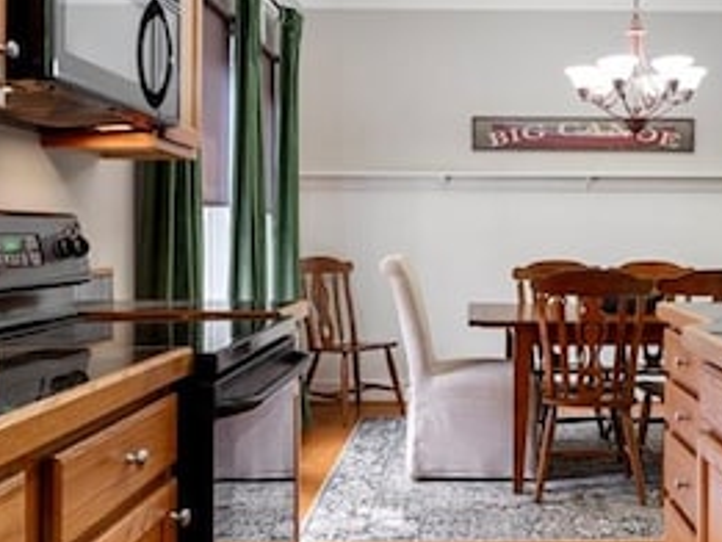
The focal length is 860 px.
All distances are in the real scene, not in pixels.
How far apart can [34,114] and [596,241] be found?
4.08 metres

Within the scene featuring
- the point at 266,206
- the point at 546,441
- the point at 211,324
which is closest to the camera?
the point at 211,324

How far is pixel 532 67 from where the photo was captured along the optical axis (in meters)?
5.45

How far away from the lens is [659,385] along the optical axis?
359cm

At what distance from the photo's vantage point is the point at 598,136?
213 inches

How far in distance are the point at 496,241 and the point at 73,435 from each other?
177 inches

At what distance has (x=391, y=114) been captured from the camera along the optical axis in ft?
18.3

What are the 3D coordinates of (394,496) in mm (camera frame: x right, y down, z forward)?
(151, 885, 3507)

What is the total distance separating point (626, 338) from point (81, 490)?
2555mm

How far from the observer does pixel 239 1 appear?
13.2 feet

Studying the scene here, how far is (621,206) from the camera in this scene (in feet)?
17.7

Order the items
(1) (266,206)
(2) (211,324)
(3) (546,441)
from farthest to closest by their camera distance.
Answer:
(1) (266,206) > (3) (546,441) > (2) (211,324)

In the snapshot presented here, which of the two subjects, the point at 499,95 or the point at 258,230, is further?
the point at 499,95

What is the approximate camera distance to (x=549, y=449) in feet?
11.1

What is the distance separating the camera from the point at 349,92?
5.60 metres

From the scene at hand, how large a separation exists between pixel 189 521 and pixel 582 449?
107 inches

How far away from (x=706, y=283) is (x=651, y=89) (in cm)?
113

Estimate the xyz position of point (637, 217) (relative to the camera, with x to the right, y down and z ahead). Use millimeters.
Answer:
(1801, -348, 5395)

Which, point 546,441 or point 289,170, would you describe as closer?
point 546,441

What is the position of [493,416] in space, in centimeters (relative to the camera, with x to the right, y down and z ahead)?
(57, 60, 360)

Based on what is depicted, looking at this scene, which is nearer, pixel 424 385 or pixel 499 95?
pixel 424 385

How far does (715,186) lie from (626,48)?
1.08m

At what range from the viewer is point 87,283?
2.36 meters
